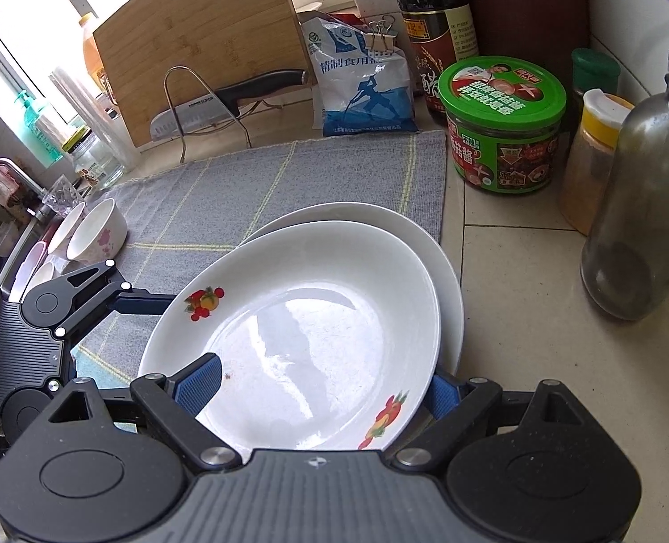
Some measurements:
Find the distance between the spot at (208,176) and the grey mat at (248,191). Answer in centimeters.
roughly 10.1 cm
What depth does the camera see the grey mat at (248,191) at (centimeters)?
Approximately 34.9 cm.
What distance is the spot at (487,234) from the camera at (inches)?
Somewhere near 8.6 in.
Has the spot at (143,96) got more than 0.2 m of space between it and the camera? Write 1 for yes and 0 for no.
1
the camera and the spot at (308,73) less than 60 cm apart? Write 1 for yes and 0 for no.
1
